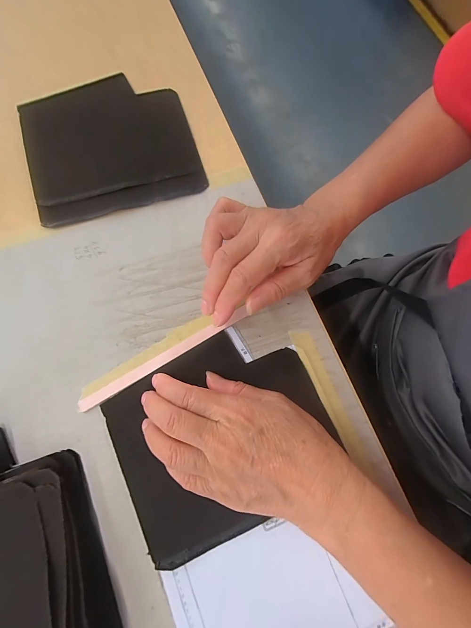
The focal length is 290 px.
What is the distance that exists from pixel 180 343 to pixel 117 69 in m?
0.338

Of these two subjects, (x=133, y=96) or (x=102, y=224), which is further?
(x=133, y=96)

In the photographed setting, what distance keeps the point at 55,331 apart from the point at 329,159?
1.389 metres

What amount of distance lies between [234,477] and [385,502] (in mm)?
97

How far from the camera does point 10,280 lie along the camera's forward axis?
10.83 inches

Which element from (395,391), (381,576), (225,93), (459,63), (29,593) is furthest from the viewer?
(225,93)

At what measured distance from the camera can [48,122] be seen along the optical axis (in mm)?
309

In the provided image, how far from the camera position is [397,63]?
135.5 cm

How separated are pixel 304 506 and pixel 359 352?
23.3 cm

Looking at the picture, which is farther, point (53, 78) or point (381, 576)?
point (53, 78)

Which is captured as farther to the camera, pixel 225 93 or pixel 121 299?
pixel 225 93

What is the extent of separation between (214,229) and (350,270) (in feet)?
0.856

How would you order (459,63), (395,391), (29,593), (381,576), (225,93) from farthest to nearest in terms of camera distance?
(225,93) > (395,391) > (459,63) > (29,593) > (381,576)

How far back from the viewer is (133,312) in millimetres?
273

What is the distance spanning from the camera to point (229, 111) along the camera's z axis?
1.138 metres

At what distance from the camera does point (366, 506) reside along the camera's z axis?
0.184 m

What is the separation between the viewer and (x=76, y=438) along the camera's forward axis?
0.241 metres

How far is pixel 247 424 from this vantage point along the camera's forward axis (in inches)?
8.03

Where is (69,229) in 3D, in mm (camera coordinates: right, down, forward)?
(-164, -83, 288)

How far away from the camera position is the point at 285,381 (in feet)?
0.853

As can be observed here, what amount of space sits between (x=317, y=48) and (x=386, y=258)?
1.559m

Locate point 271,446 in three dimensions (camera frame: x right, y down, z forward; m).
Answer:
(0.025, 0.090, 0.199)

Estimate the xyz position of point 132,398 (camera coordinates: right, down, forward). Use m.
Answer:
(-0.089, 0.073, 0.251)
